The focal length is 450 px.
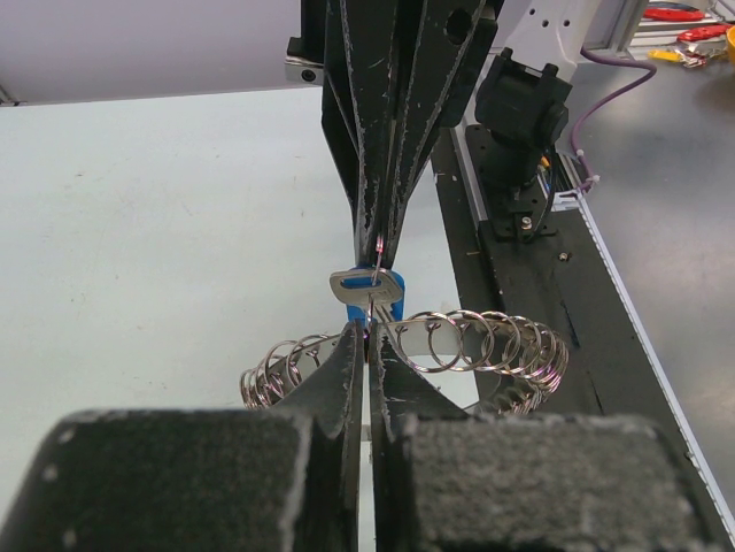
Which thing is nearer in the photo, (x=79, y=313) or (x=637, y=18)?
(x=79, y=313)

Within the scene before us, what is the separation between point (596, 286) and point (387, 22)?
1.295 ft

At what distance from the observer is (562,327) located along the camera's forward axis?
0.43 metres

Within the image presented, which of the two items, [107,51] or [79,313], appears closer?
[79,313]

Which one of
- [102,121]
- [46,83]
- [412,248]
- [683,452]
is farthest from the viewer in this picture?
[46,83]

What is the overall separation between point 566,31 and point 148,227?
490mm

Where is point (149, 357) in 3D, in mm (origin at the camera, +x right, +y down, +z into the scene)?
(-214, 75, 431)

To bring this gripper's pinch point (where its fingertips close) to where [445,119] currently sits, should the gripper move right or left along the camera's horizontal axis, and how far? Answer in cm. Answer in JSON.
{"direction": "right", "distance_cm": 2.8}

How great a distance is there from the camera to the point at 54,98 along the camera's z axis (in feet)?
2.48

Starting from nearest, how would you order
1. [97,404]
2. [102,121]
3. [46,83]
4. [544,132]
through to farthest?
[97,404]
[544,132]
[102,121]
[46,83]

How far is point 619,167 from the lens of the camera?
1.832 feet

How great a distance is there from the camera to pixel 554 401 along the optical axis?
0.39 m

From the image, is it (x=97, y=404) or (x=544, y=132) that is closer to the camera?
(x=97, y=404)

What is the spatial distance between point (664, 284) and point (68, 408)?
58.7cm

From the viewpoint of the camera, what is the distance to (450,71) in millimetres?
140

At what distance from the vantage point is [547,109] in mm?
432

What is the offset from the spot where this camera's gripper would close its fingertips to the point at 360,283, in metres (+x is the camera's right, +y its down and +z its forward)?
(-0.002, -0.016, 0.013)

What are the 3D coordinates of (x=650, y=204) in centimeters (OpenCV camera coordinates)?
(32.5, -8.8, 51.9)

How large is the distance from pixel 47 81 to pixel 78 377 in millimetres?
583

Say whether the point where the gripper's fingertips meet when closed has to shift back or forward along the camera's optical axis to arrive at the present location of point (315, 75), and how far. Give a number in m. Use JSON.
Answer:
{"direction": "forward", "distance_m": 0.036}

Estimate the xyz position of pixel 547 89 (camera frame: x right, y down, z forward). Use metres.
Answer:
(0.165, -0.179, 0.420)

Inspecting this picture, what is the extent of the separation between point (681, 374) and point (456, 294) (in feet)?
0.69

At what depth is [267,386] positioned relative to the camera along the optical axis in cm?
19.4

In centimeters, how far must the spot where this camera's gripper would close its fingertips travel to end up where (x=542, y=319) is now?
33.0

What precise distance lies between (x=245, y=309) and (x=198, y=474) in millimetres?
443

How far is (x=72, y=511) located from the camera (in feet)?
0.10

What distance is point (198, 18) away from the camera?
26.48 inches
